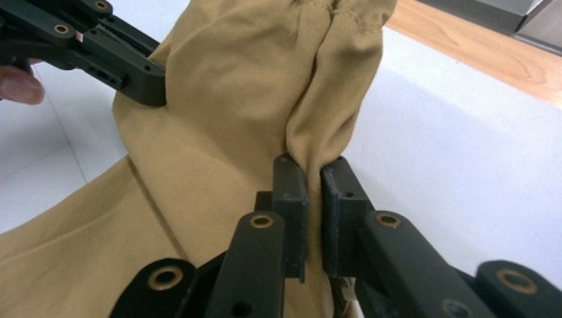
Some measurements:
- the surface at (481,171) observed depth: 18.8 cm
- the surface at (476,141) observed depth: 20.2 cm
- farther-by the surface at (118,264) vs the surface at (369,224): 7.2 cm
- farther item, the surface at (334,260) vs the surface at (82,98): the surface at (82,98)
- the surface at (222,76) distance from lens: 10.6 cm
